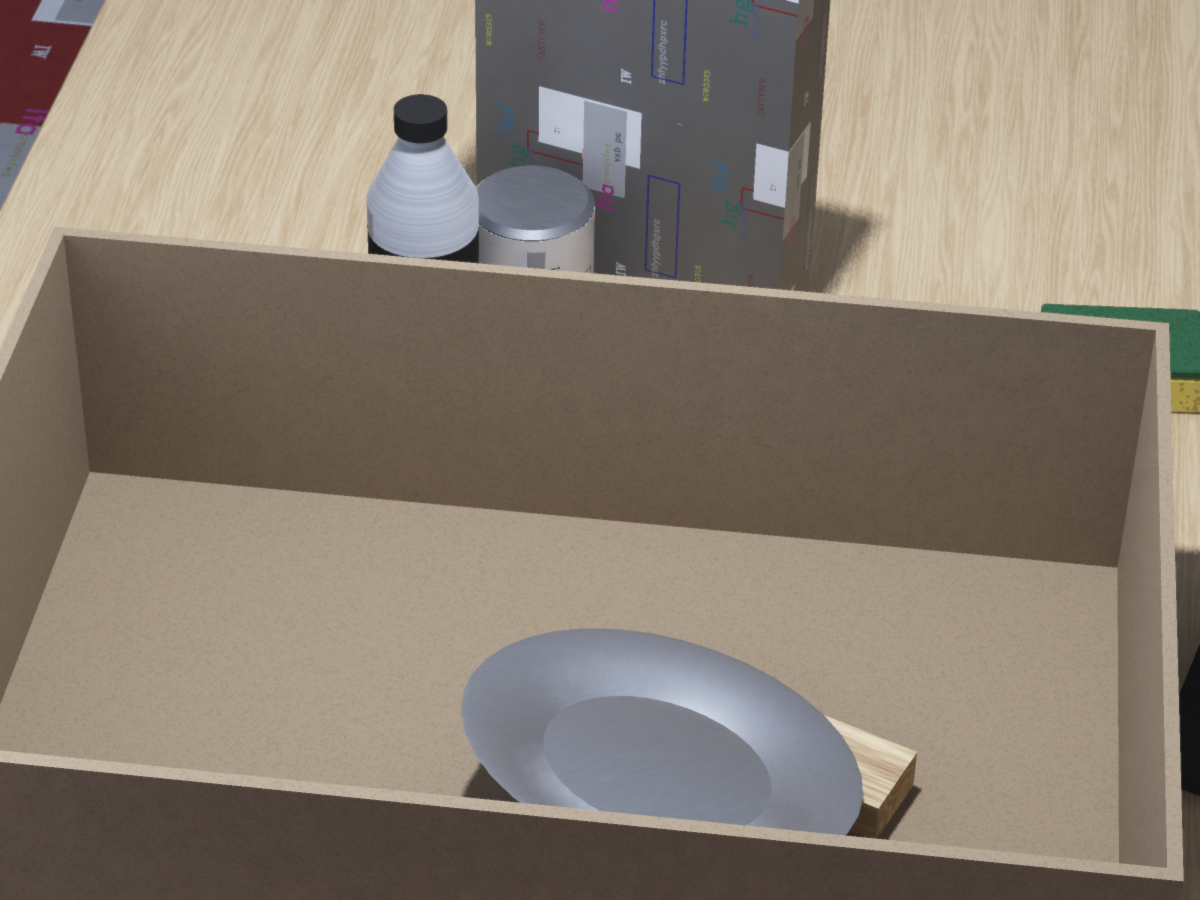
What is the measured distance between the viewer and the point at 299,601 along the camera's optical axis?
5.712 feet

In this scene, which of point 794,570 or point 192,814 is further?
point 794,570

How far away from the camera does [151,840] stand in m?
1.430

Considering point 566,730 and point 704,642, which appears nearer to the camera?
point 566,730

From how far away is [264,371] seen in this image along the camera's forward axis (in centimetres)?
176.0

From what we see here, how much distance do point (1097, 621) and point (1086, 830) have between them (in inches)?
6.27

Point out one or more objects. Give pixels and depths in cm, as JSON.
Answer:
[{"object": "plate", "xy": [657, 733], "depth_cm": 161.0}]

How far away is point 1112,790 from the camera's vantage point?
5.381 ft

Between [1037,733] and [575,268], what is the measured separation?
39.8cm

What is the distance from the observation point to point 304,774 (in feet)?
5.378

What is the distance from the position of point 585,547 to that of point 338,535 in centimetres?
13.9

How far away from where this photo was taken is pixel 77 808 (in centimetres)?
142.2

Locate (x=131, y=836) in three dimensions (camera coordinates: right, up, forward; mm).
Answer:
(-211, -174, 1430)

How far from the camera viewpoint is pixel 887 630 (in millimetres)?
1731

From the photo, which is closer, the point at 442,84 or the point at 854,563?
the point at 854,563

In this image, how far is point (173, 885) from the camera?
1.447m

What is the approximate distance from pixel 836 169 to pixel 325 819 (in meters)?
0.803

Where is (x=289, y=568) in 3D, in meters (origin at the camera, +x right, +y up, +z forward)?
(-0.172, -0.066, 1.762)
